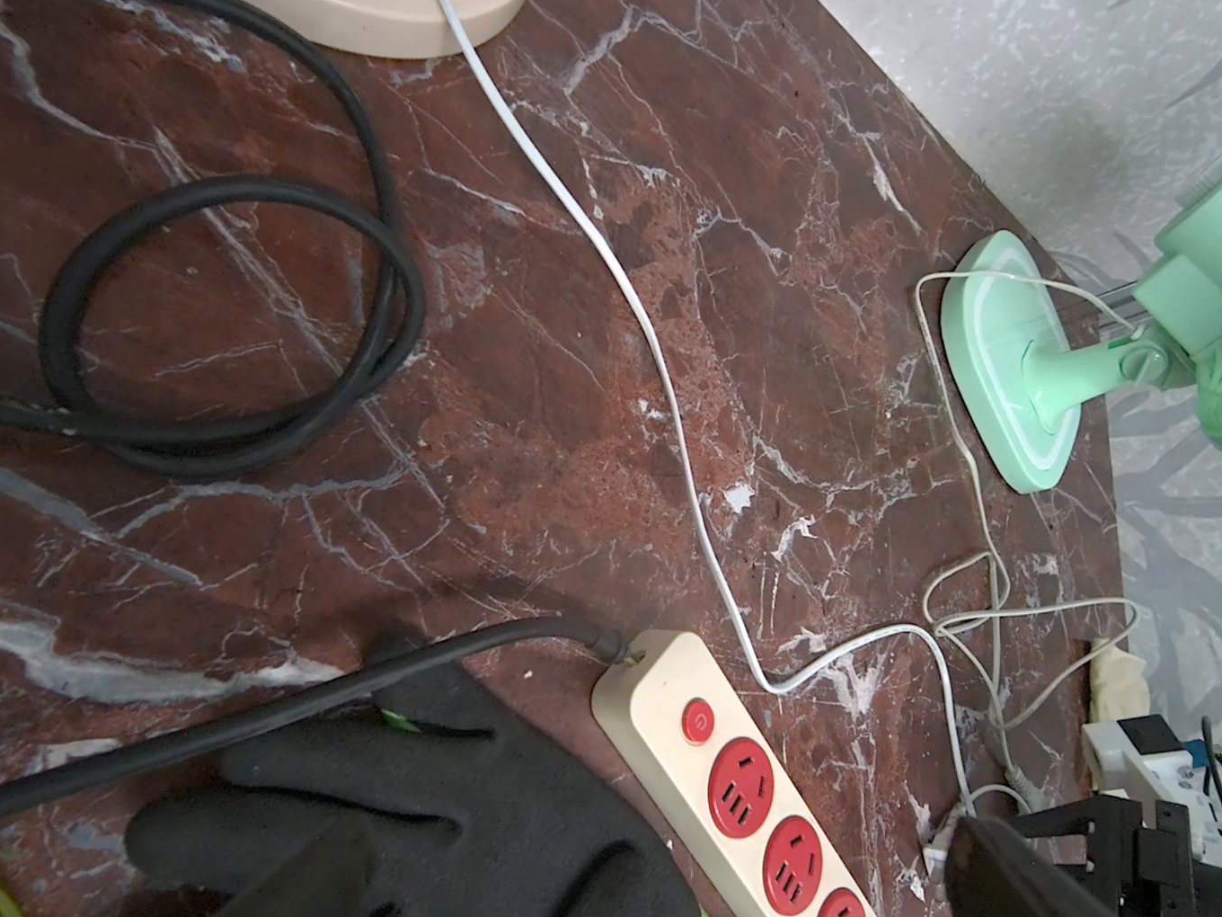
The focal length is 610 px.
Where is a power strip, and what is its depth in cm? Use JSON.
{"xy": [671, 713], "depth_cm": 23.9}
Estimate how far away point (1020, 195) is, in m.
0.63
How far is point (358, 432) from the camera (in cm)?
21.1
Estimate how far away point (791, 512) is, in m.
0.34
